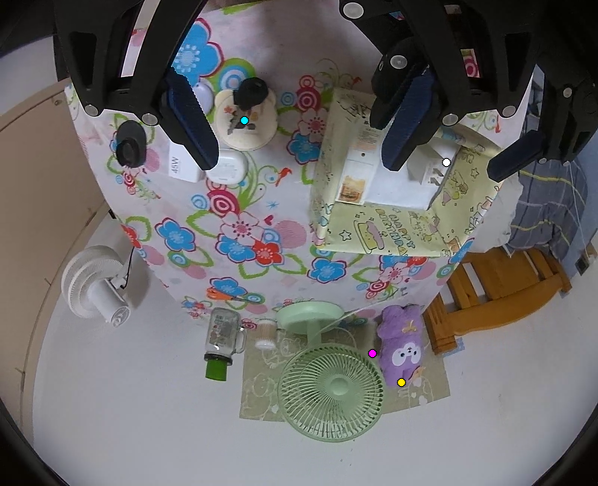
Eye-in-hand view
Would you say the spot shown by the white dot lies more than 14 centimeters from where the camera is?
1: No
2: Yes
2
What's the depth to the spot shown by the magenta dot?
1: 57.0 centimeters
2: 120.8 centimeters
1
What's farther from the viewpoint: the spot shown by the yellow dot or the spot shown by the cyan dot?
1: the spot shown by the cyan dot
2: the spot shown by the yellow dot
2
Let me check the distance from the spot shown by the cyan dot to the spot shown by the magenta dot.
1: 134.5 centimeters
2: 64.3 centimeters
2
